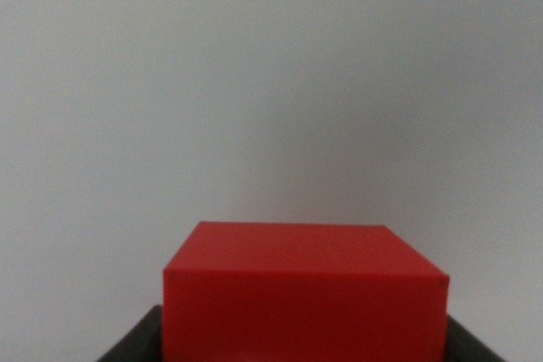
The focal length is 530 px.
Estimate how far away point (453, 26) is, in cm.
16.9
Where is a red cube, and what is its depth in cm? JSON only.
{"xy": [304, 316], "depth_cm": 9.7}
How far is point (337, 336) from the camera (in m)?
0.098
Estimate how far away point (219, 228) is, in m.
0.146
